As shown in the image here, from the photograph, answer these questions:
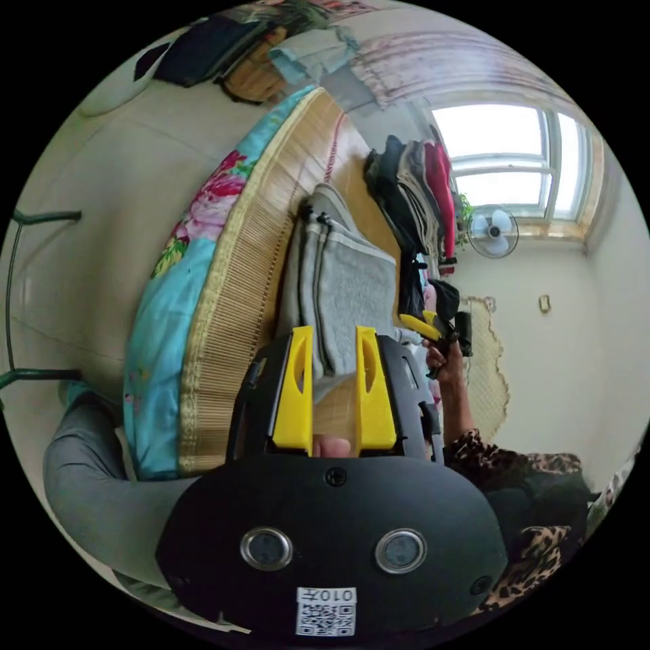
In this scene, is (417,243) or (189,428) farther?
(417,243)

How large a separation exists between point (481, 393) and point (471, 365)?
0.320 meters

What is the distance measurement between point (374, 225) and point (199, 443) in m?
0.625

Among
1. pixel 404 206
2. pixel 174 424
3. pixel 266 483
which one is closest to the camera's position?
pixel 266 483

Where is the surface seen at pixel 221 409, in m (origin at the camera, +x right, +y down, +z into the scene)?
(-0.114, 0.084, 0.178)

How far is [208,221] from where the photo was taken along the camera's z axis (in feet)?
0.537

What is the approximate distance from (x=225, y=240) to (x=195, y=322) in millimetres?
92

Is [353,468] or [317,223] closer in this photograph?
[353,468]

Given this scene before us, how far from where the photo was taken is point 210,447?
16.3 cm

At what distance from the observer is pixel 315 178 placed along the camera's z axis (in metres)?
0.280

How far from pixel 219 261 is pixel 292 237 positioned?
0.116m

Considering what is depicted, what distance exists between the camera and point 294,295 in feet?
0.784

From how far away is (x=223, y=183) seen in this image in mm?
168

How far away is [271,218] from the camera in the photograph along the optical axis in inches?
8.51

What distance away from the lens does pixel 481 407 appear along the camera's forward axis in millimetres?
1514

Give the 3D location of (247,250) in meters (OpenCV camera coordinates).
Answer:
(-0.091, -0.093, 0.195)

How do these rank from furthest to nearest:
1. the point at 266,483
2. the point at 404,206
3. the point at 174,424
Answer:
the point at 404,206
the point at 174,424
the point at 266,483

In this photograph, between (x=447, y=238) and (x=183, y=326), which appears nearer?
(x=183, y=326)

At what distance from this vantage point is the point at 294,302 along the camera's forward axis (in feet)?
0.779

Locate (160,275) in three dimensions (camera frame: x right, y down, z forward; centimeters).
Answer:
(-17.0, -5.8, 14.4)

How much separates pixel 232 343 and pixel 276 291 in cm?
8.7

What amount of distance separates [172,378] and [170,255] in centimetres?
12.6

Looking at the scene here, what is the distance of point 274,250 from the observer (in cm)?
22.6
